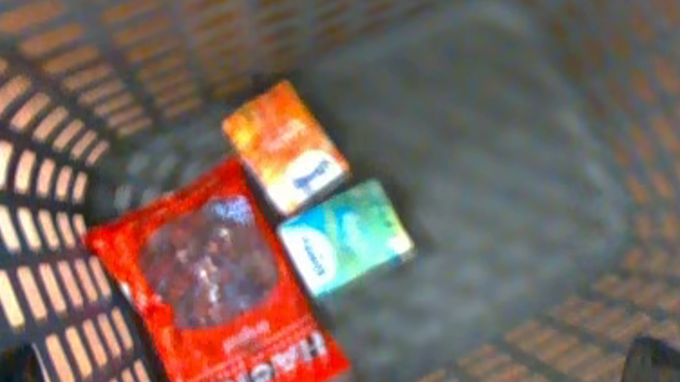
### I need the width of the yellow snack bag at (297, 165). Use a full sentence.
To fit around the yellow snack bag at (297, 165), the fingers should spread 53 millimetres.

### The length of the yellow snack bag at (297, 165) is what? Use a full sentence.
Physically, the yellow snack bag at (297, 165) is about 78 millimetres in length.

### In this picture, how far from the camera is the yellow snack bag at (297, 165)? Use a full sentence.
The picture puts the yellow snack bag at (297, 165) at a depth of 391 millimetres.

